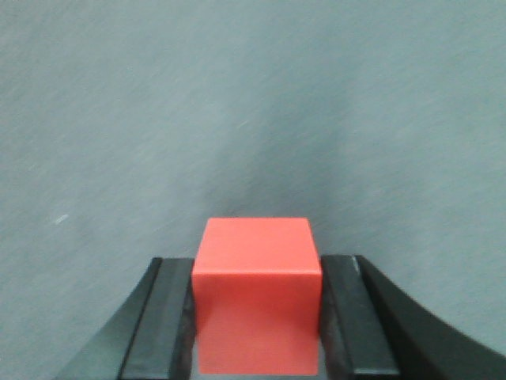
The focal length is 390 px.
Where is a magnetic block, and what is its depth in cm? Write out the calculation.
Pixel: (257, 272)
Opposite edges: (194, 296), (319, 296)
Size in the image = 319 - 194 = 125 px
True size: about 3.4 cm
Distance = focal length * true size / size in the image = 390 * 3.4 / 125 = 10.6 cm
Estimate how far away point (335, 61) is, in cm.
32.1
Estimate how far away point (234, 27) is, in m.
0.326
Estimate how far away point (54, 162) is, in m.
0.286
